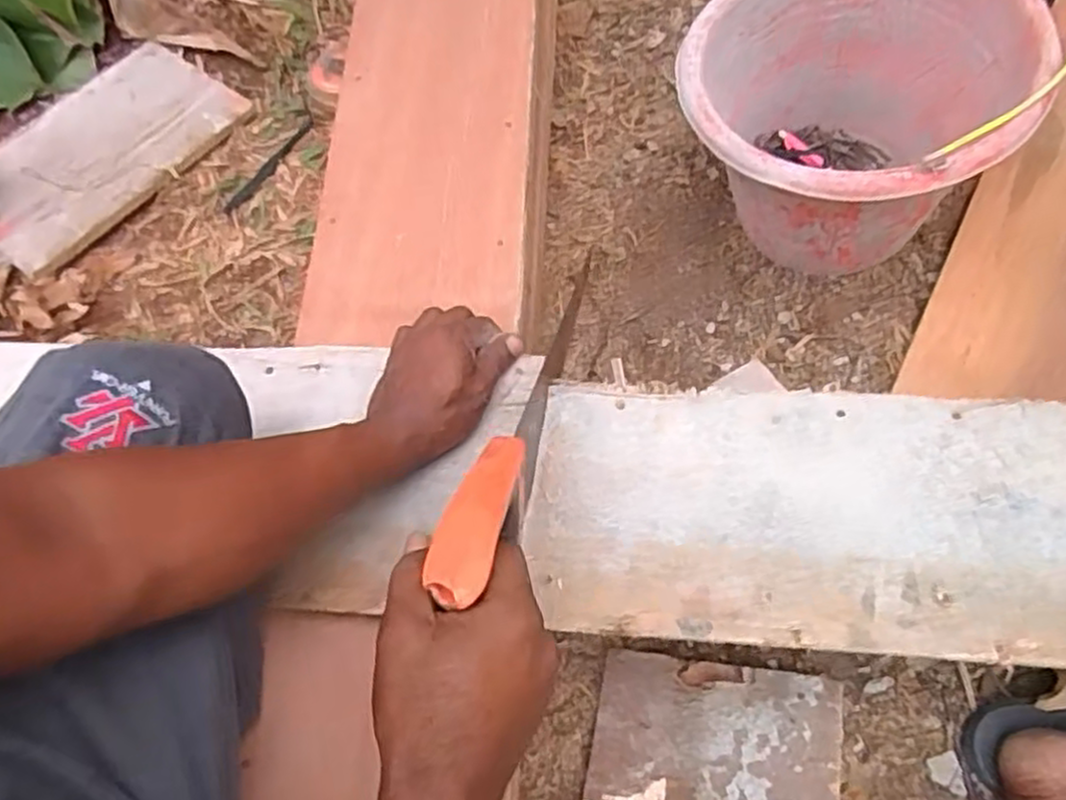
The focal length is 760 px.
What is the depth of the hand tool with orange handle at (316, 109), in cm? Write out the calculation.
Opposite edges: (341, 37), (233, 212)
True span ≈ 23.2 cm
Apparent span = √((341 - 233)² + (212 - 37)²) = 206 px
Distance from the camera = focal length · true span / apparent span = 760 · 23.2 / 206 = 85.6 cm
